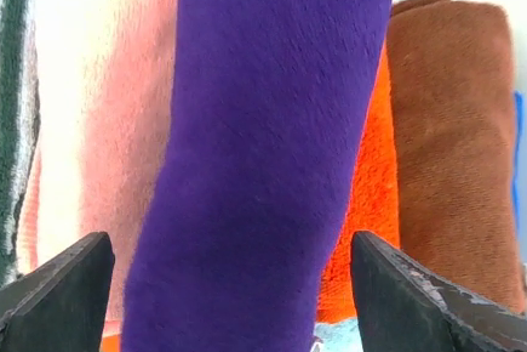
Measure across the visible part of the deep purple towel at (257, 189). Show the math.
Physical size ≈ 6.0 cm
Edges: (160, 172), (347, 206)
Apparent size = sqrt((347 - 160)^2 + (206 - 172)^2) = 190 px
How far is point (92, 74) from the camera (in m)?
0.181
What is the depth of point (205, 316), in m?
0.157
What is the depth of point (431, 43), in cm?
23.2
